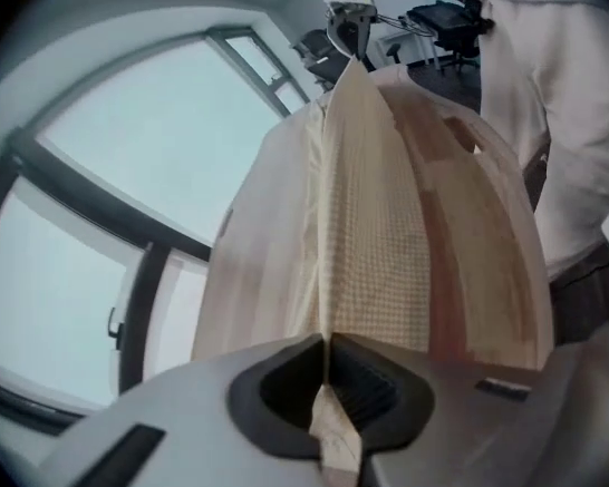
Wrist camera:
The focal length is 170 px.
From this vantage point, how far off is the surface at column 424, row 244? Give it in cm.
Looks like 16.4 centimeters.

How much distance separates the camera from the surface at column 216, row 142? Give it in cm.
Somewhere near 98.3 centimeters.

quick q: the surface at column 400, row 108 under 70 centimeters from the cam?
yes

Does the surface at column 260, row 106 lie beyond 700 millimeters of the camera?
yes

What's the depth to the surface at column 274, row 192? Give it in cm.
It's about 45.4 centimeters away.

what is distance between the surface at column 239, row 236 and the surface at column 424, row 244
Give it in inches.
My estimate is 17.6 inches.

